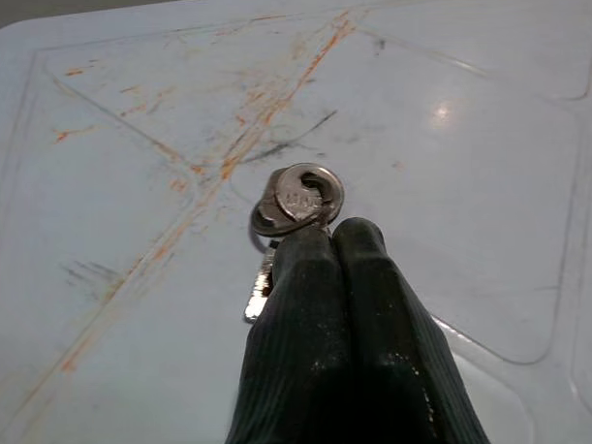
Please determine how far apart the surface at 571,158 and the surface at 261,255 are. A rough figure will do.
4 inches
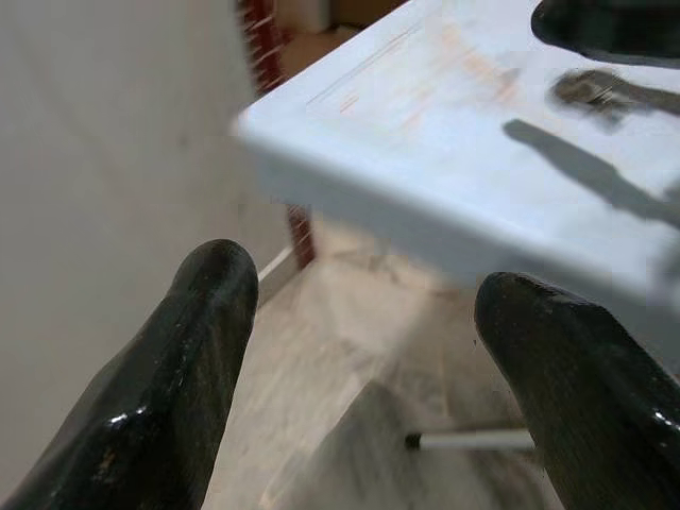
Please determine how far apart the surface at 395,134 and the keys at 600,94 are. A rough figure will do.
5 inches
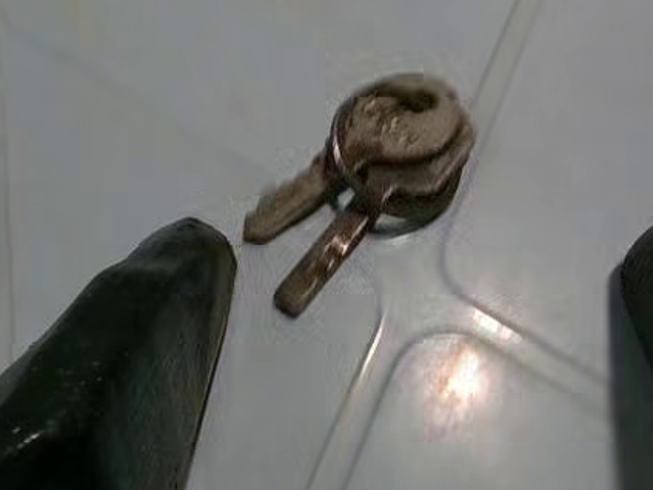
Please determine how far apart the surface at 314,111 and the surface at 522,446 are. A rough figure will do.
3 inches
